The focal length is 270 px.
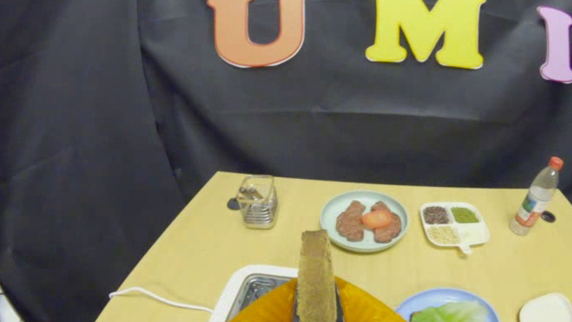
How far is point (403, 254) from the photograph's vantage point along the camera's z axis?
47.4cm

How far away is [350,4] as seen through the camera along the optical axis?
1.982ft

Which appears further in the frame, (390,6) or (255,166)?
(255,166)

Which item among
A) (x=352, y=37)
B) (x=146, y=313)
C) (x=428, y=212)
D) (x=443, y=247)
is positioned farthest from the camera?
(x=352, y=37)

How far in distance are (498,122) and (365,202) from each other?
1.732 feet

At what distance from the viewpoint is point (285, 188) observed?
756mm

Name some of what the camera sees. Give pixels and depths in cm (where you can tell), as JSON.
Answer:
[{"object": "glass jar", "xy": [257, 200]}, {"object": "white toaster", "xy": [248, 290], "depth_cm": 27.8}, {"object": "pale plate", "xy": [333, 208], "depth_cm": 62.0}, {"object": "white square dish", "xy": [548, 319]}, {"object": "white cable", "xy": [155, 296]}, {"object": "bottle", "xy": [535, 196], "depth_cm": 37.3}]

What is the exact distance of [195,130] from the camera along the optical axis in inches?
35.27

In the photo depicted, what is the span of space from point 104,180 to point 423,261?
2.906 ft

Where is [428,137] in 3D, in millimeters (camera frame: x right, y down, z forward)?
(426, -82, 721)

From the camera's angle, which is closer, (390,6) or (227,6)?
(390,6)

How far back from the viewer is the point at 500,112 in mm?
610

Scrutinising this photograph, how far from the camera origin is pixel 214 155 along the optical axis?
0.934 meters

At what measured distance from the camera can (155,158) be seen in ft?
2.849

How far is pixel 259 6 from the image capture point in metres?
0.660

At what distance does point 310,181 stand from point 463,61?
0.613 m

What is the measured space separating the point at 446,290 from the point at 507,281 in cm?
15.9

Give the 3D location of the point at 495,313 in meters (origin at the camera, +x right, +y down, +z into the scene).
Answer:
(0.324, 0.292, 0.256)
